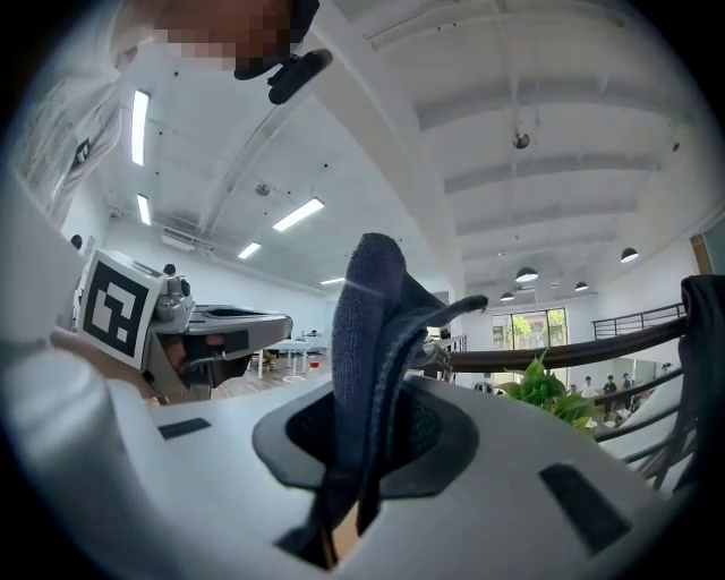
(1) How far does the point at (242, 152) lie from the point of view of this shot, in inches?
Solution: 72.7 in.
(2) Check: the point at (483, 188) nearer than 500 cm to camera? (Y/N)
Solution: Y.
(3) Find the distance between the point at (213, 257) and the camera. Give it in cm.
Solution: 402.0 cm.
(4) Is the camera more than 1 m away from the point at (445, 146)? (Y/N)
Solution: Y.
